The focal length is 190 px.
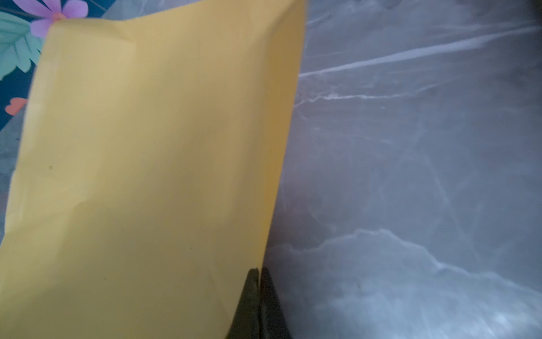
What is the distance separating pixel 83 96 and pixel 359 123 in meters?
0.234

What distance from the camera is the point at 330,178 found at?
0.365 ft

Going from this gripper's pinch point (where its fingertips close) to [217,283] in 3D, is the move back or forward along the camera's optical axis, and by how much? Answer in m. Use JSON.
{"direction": "forward", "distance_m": 0.031}

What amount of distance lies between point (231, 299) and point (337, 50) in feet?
0.531

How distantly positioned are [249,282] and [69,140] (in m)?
0.209

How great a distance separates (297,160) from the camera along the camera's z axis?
4.67 inches

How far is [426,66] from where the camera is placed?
4.07 inches

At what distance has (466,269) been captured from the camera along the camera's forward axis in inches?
3.48

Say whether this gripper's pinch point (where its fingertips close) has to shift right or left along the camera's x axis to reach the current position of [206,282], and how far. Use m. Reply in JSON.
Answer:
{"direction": "left", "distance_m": 0.036}

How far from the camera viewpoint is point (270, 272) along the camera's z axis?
115mm

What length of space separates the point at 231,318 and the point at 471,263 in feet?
0.424

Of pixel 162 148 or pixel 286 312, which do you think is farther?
pixel 162 148

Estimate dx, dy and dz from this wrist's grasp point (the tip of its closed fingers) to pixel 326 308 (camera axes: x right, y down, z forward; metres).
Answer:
(0.037, 0.019, 0.010)

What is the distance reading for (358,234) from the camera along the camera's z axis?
0.103 m

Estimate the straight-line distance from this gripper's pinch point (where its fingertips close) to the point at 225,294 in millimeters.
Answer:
42

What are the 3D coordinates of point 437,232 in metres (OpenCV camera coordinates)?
(0.087, 0.028, 0.093)

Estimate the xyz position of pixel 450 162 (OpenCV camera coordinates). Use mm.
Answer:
(96, -4, 95)

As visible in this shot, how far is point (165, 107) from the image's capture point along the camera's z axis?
0.499 feet

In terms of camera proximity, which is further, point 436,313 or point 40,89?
point 40,89

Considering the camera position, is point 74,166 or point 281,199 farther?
point 74,166

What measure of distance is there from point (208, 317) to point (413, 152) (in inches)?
6.05

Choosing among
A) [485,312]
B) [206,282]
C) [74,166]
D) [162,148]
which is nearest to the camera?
[485,312]

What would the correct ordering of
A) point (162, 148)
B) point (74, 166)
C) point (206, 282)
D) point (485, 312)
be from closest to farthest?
1. point (485, 312)
2. point (206, 282)
3. point (162, 148)
4. point (74, 166)

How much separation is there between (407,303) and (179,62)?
20.7cm

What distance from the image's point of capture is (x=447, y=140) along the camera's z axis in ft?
0.317

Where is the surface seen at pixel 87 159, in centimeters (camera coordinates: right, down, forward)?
(-15.7, -1.0, 17.1)

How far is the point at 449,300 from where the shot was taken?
8.9cm
